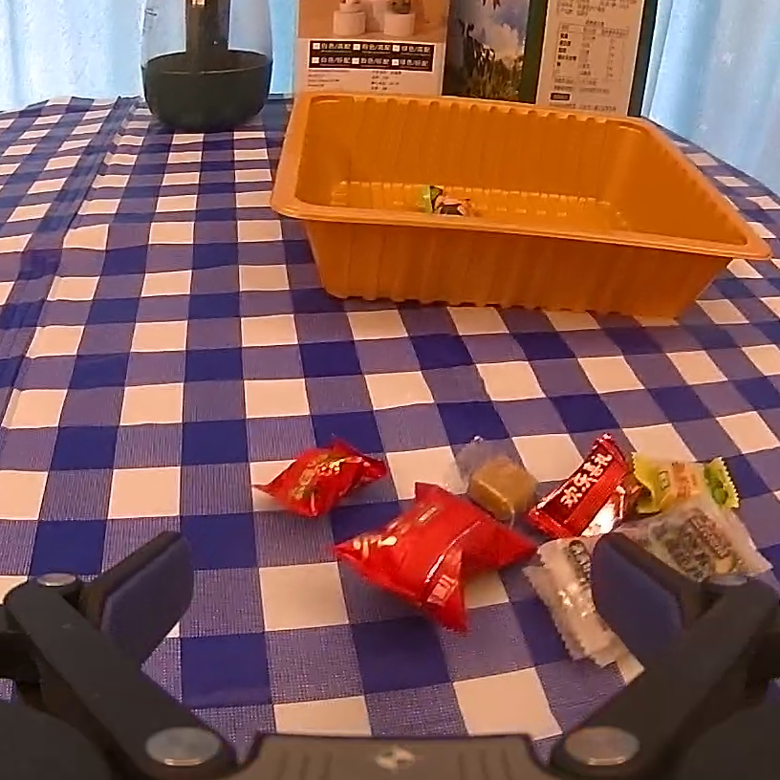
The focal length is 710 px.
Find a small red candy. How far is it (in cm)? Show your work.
Location: (322, 477)
Endpoints: (279, 505), (362, 452)
Apparent size = sqrt((362 - 279)^2 + (505 - 452)^2) = 98 px
Actual size: about 3.7 cm
Depth = focal length * actual size / apparent size = 710 * 3.7 / 98 = 26.8 cm
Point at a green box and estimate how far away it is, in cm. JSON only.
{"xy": [590, 23], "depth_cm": 52.1}
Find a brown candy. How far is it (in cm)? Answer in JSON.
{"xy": [494, 484], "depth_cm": 26.6}
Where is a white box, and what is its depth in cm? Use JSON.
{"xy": [375, 18], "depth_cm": 56.3}
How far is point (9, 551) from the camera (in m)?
0.229
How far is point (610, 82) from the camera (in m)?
0.556
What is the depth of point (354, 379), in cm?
33.1
